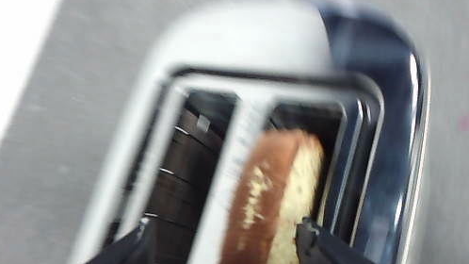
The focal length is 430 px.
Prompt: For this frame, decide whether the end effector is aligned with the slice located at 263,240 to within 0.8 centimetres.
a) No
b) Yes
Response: a)

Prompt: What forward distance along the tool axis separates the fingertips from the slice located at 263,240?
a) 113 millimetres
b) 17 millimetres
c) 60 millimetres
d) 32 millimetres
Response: b)

